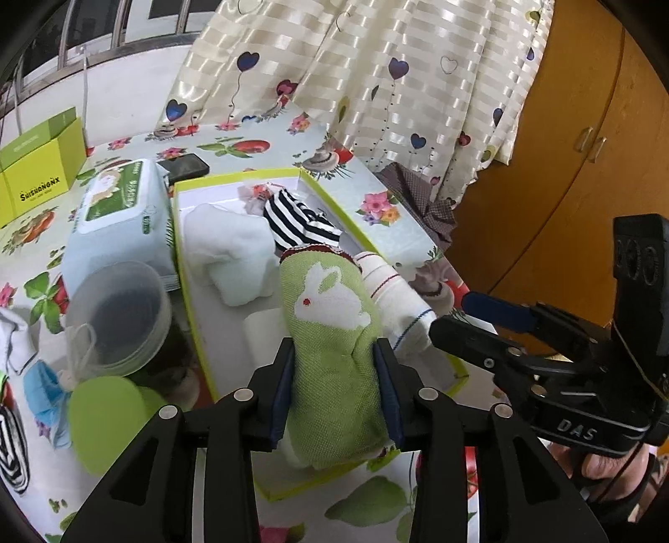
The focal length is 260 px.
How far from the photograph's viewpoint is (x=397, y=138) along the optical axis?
2.141 ft

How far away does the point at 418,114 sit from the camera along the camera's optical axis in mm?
582

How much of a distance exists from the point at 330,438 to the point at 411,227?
25.2cm

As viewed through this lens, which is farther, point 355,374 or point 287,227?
point 287,227

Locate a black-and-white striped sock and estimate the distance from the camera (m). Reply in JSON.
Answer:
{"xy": [299, 226], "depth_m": 0.215}

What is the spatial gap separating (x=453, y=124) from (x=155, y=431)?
2.701 feet

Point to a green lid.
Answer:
(105,422)

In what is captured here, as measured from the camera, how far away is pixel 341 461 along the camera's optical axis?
86 millimetres

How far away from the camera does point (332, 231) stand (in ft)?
0.691

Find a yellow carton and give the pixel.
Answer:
(38,176)

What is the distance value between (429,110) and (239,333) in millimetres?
724

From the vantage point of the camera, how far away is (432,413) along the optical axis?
67 millimetres

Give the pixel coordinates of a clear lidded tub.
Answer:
(117, 313)

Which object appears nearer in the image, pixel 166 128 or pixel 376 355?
pixel 376 355

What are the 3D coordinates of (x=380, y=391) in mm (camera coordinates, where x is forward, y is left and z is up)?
(97, -19, -45)

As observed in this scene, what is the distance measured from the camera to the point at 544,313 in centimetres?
13.3

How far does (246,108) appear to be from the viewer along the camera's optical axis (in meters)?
0.435

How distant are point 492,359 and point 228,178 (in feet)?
0.932

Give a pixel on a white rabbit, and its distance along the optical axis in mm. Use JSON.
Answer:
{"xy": [330, 307], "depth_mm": 118}

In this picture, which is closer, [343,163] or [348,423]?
[348,423]

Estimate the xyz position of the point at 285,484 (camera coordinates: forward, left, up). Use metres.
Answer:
(0.098, 0.024, -0.103)

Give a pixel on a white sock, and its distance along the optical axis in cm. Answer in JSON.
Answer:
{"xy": [234, 255], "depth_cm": 16.0}

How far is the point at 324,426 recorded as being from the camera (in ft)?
0.287
